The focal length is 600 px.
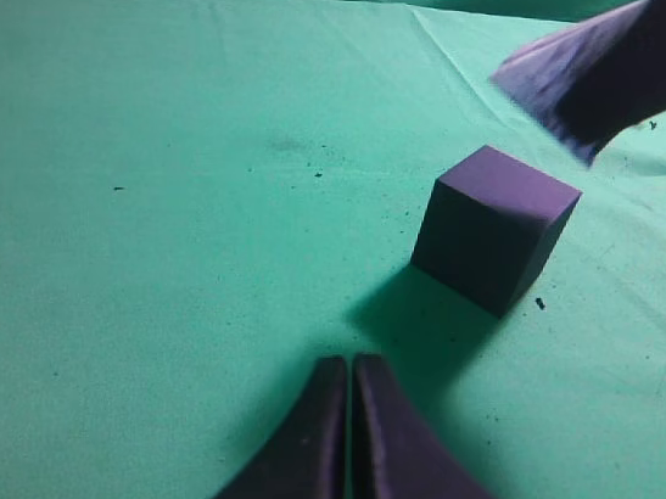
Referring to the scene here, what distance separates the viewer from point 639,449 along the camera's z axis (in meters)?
0.23

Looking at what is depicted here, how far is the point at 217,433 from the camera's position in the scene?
213mm

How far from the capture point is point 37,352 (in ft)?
0.76

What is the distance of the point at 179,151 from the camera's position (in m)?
0.35

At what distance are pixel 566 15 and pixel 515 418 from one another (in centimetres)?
60.0

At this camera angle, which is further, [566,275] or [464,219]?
[566,275]

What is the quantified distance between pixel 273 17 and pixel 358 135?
206mm

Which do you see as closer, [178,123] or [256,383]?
[256,383]

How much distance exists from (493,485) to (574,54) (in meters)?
0.16

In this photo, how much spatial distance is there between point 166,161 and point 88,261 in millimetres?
91

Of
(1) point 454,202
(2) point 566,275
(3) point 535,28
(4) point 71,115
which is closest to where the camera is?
(1) point 454,202

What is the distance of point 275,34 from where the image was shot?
512 millimetres

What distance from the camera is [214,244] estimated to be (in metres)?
0.29

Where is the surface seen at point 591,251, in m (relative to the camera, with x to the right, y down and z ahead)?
(0.141, 0.001, 0.328)

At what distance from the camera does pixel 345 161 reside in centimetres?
37.1

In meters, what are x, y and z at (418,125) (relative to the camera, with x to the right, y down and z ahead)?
(0.060, -0.087, 0.422)

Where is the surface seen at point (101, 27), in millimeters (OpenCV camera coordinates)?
(-180, -173, 472)

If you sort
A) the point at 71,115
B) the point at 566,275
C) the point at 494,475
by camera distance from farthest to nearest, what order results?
the point at 71,115, the point at 566,275, the point at 494,475

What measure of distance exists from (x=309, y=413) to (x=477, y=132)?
369mm

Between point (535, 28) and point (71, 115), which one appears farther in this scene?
point (535, 28)

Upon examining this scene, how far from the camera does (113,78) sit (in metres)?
0.41

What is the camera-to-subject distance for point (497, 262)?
10.21 inches

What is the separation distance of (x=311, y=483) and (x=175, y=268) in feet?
0.71
